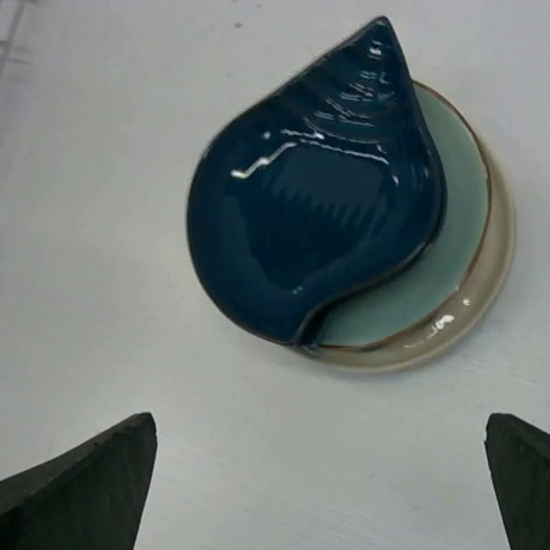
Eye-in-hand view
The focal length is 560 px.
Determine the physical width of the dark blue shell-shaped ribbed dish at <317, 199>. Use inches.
6.8
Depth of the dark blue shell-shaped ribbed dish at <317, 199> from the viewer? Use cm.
35.2
